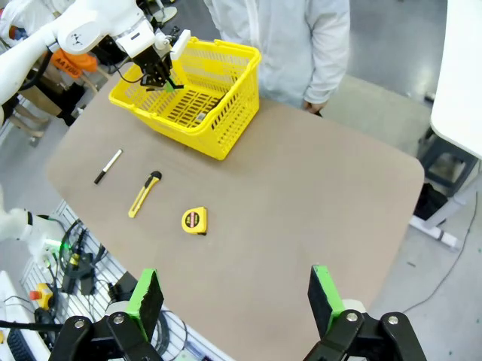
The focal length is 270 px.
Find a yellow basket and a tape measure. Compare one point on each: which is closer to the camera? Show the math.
Yellow basket: pixel (193, 108), depth ≈ 79.3 cm
Tape measure: pixel (194, 218), depth ≈ 62.6 cm
Comparison: 62.6 < 79.3
Answer: tape measure
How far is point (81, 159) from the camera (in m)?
0.861
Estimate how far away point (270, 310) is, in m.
0.519
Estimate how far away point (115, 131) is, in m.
0.861
